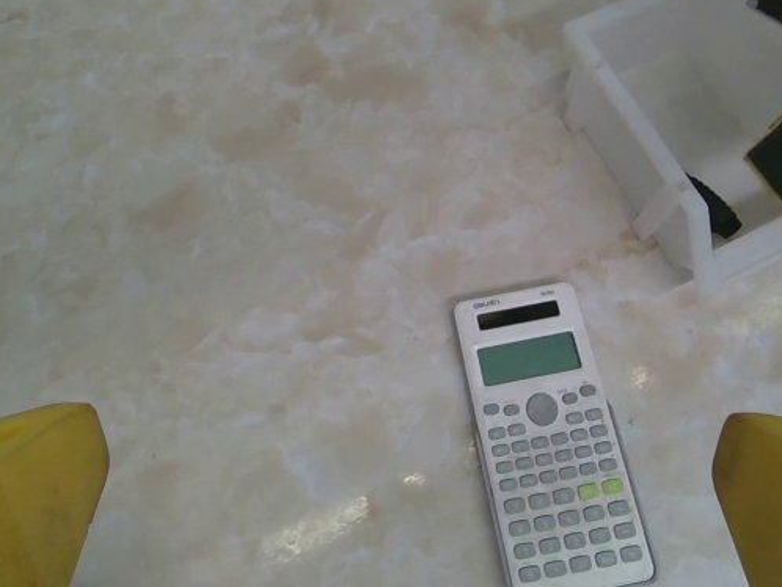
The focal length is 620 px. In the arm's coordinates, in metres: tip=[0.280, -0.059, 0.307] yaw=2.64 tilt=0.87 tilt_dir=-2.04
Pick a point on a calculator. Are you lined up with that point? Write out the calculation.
Calculator: at (569, 528)
Where the gripper would land, going straight down: (426, 473)
Gap right in the picture ≈ 0.078 m
Gap up in the picture ≈ -0.028 m
Picture right, in the arm's axes = (cos(yaw), sin(yaw)) = (cos(2.64), sin(2.64)) = (-0.877, 0.481)
Picture up, in the arm's axes = (-sin(yaw), cos(yaw)) = (-0.481, -0.877)
Move = gap right × picture right + gap up × picture up = 0.078 × (-0.877, 0.481) + (-0.028) × (-0.481, -0.877) = (-0.055, 0.062) m
Target = tip + move = (0.280, -0.059) + (-0.055, 0.062) = (0.225, 0.003) m
Distance to move = √((-0.055)² + 0.062²) = 0.083 m
Lined up (within 0.02 m)? 0.083 ≥ 0.02, so no
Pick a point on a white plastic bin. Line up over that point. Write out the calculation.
White plastic bin: at (685, 76)
Where the gripper would land, going straight down: (426, 473)
Gap right in the picture ≈ 0.193 m
Gap up in the picture ≈ 0.271 m
Picture right, in the arm's axes = (cos(yaw), sin(yaw)) = (cos(2.64), sin(2.64)) = (-0.877, 0.481)
Picture up, in the arm's axes = (-sin(yaw), cos(yaw)) = (-0.481, -0.877)
Move = gap right × picture right + gap up × picture up = 0.193 × (-0.877, 0.481) + 0.271 × (-0.481, -0.877) = (-0.300, -0.145) m
Target = tip + move = (0.280, -0.059) + (-0.300, -0.145) = (-0.020, -0.204) m
Distance to move = √((-0.300)² + (-0.145)²) = 0.333 m
Lined up already (within 0.02 m)? 0.333 ≥ 0.02, so no
